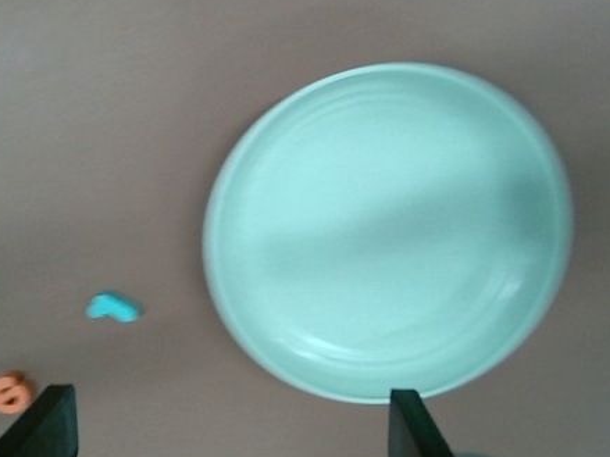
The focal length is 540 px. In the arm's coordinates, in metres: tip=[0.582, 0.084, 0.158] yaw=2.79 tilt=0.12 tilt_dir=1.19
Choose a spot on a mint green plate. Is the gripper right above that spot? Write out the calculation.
Mint green plate: at (388, 222)
Going straight down, the gripper lands at: (252, 246)
Offset right in the image ≈ 0.080 m
Offset up in the image ≈ 0.010 m
Image right, in the arm's axes = (cos(yaw), sin(yaw)) = (cos(2.79), sin(2.79)) = (-0.939, 0.344)
Image up, in the arm's axes = (-sin(yaw), cos(yaw)) = (-0.344, -0.939)
Move = offset right × image right + offset up × image up = 0.080 × (-0.939, 0.344) + 0.010 × (-0.344, -0.939) = (-0.079, 0.018) m
Target = tip + move = (0.582, 0.084) + (-0.079, 0.018) = (0.503, 0.102) m
Distance to move = √((-0.079)² + 0.018²) = 0.081 m
Lined up (within 0.02 m)? 0.081 ≥ 0.02, so no
